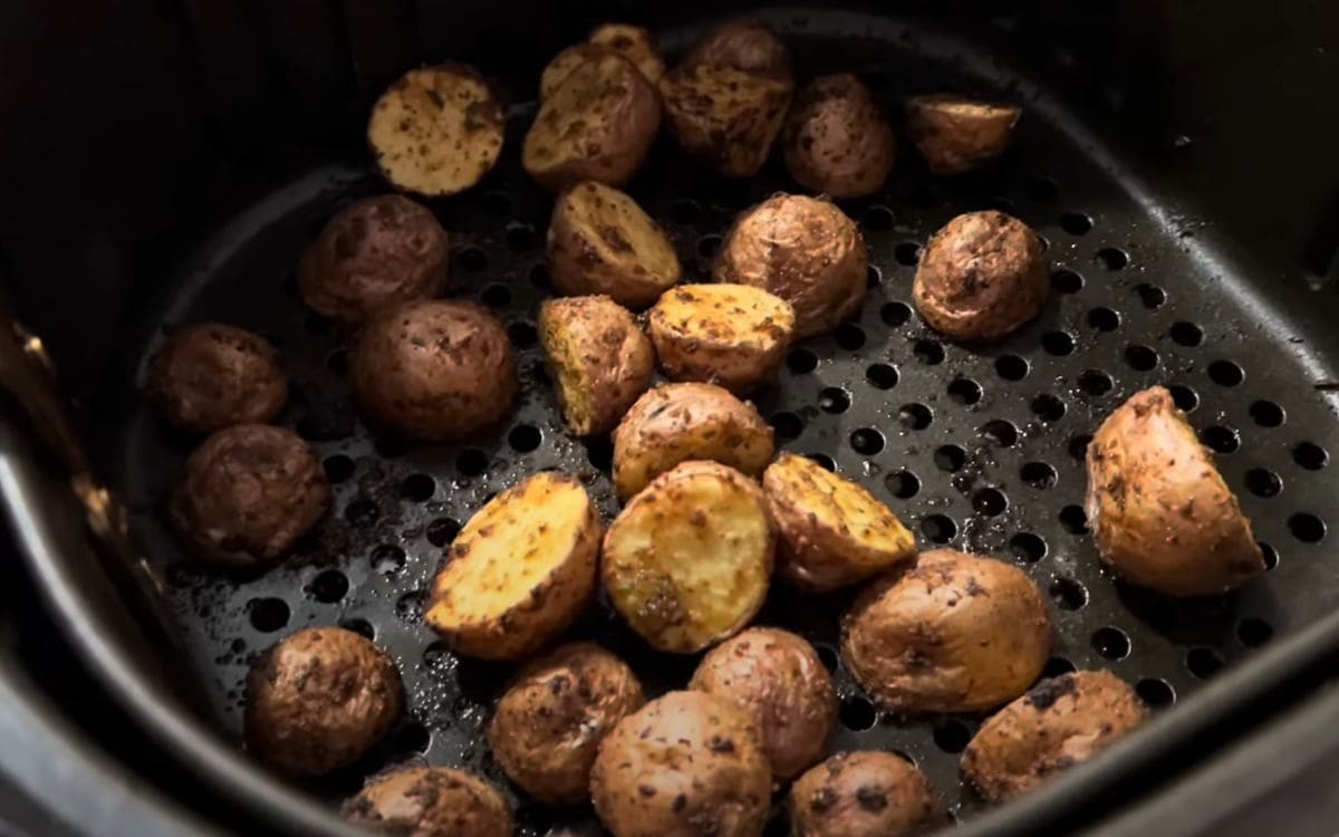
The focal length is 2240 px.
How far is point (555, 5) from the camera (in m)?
0.541
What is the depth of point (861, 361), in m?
0.502
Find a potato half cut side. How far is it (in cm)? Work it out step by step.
Pixel: (518, 569)
Endpoints: (456, 650), (581, 487)
Size in the image = sqrt((581 - 456)^2 + (650 - 487)^2) = 205 px
True size: about 4.0 cm
Distance from the camera = focal length * true size / size in the image = 2240 * 4.0 / 205 = 43.7 cm
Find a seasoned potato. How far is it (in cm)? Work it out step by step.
Pixel: (1165, 502)
Endpoints: (1114, 411), (1213, 594)
Size in the image = sqrt((1213 - 1114)^2 + (594 - 411)^2) = 208 px
True size: about 4.2 cm
Distance from the camera = focal length * true size / size in the image = 2240 * 4.2 / 208 = 45.2 cm
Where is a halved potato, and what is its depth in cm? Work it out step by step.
Pixel: (690, 557)
Endpoints: (652, 644), (729, 468)
Size in the image = sqrt((729 - 652)^2 + (644 - 468)^2) = 192 px
True size: about 3.8 cm
Distance from the camera = focal length * true size / size in the image = 2240 * 3.8 / 192 = 44.3 cm
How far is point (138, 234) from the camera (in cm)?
50.0
